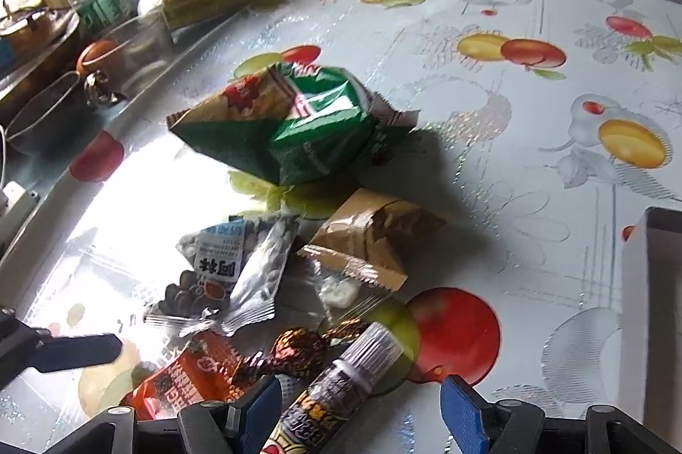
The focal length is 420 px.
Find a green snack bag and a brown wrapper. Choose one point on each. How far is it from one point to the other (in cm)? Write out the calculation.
Green snack bag: at (289, 123), depth ≈ 22.1 cm
Brown wrapper: at (361, 238), depth ≈ 20.7 cm
Gap across the image ≈ 7.9 cm
Depth gap = 22.1 - 20.7 = 1.4 cm
Total distance = √(gap across the image² + depth gap²) = √(7.9² + 1.4²) = 8.0 cm
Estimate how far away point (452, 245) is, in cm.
23.1
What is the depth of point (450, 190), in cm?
25.2
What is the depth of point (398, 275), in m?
0.203
